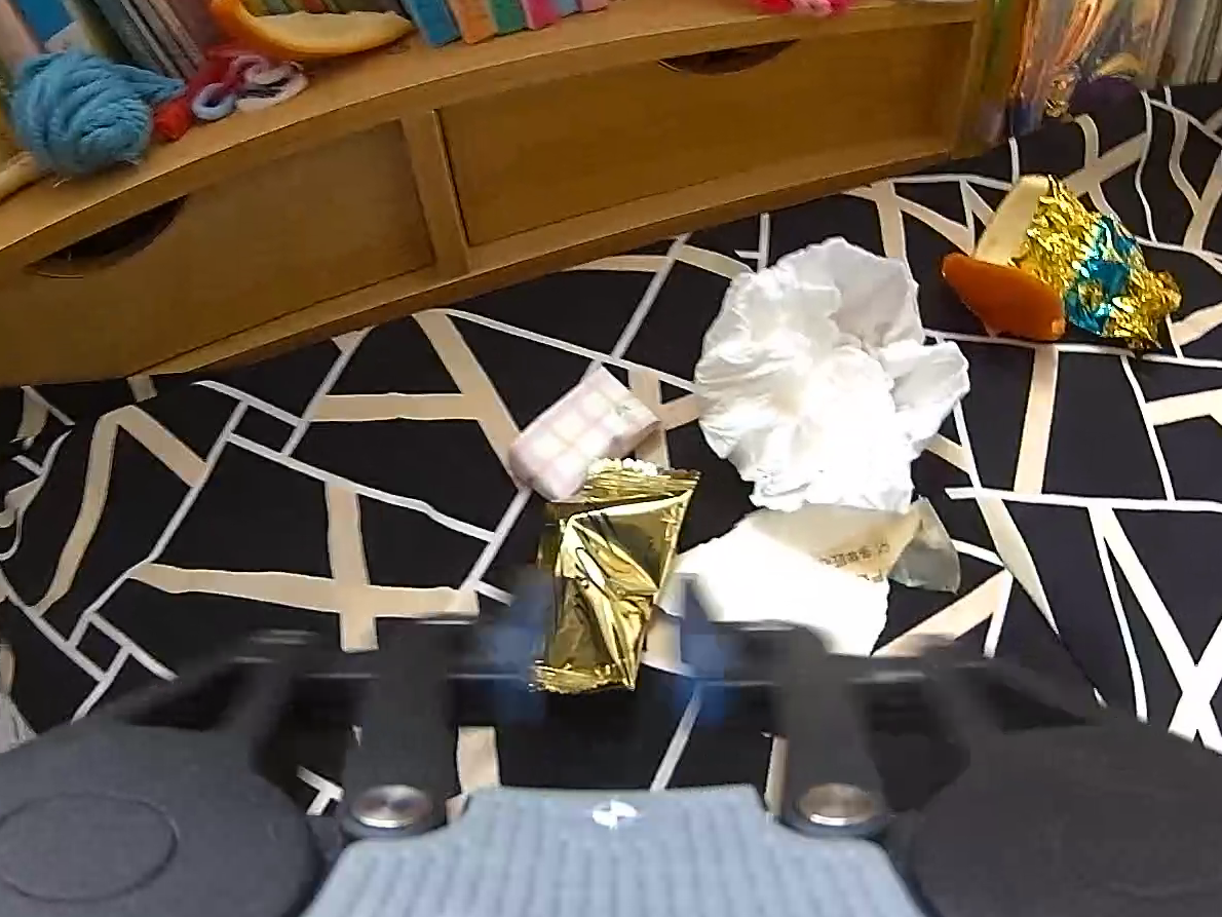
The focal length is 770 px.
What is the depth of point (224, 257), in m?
0.24
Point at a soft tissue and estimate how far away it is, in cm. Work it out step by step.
Pixel: (822, 384)
Opposite edges: (713, 323), (932, 435)
Size in pixels = sqrt((932 - 713)^2 + (435 - 323)^2) = 246 px
Actual size: about 6.9 cm
Depth = focal length * actual size / size in pixels = 770 * 6.9 / 246 = 21.6 cm
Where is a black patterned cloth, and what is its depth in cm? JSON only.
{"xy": [1204, 528], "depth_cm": 18.9}
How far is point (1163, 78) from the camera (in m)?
0.29
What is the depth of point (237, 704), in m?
0.07
